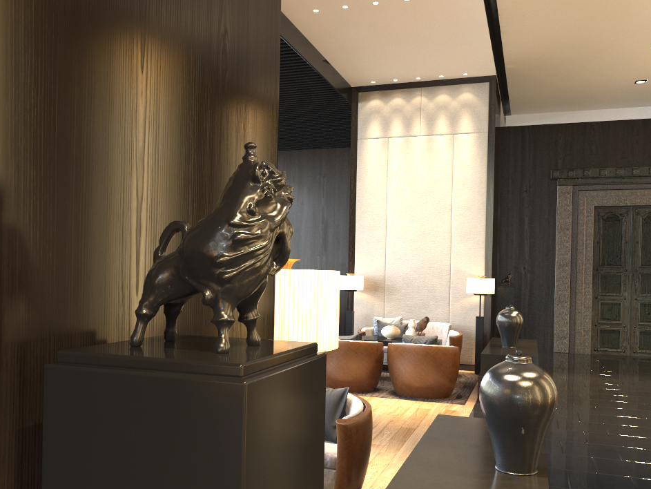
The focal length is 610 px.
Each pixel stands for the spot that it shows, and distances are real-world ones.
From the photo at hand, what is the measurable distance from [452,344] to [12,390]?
7.66 m

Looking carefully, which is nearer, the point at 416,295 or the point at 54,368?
the point at 54,368

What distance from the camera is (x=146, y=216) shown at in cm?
91

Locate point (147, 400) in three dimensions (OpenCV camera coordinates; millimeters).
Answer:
(-178, 156, 601)

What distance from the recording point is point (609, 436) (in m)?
5.08

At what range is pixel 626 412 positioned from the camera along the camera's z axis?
19.8ft

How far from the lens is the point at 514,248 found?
11.4m

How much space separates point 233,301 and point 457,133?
863 centimetres

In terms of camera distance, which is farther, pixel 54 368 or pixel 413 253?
pixel 413 253

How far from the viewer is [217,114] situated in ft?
3.66

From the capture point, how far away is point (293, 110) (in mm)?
9970

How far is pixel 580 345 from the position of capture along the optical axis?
431 inches

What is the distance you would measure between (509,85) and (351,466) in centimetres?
818

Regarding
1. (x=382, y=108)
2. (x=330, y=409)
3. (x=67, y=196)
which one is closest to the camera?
(x=67, y=196)

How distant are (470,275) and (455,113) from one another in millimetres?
2347

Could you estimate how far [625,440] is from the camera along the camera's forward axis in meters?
4.95

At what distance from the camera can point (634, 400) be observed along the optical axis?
664cm

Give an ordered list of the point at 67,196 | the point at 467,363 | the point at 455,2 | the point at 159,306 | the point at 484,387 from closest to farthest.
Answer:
the point at 159,306 < the point at 67,196 < the point at 484,387 < the point at 455,2 < the point at 467,363

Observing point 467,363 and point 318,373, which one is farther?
point 467,363

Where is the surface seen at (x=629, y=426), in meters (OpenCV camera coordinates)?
(2.75, 1.64, 5.44)

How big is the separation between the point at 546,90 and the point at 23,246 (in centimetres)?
1050

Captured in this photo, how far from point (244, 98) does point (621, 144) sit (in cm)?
1123

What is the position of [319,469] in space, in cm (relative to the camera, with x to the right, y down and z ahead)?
(-1, 29, 77)
